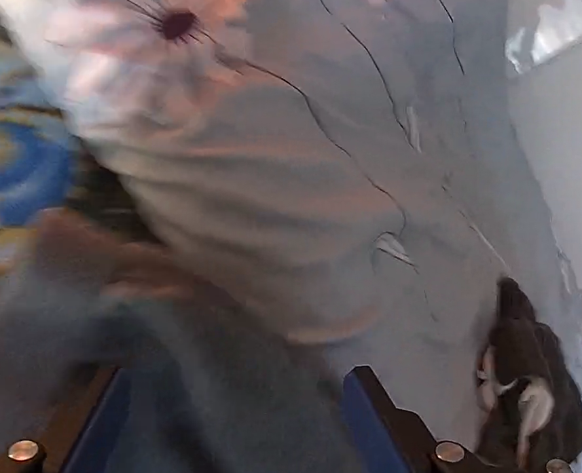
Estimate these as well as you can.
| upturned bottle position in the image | Not in view |
| sensor-to-spot at pixel column 205, row 361 distance | 7.3 in |
| dark garment (x, y) | column 526, row 394 |
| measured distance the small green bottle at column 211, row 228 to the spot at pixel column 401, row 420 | No small green bottle in view |
| the pale blue daisy-print duvet at column 292, row 132 depth estimate | 10.5 in |
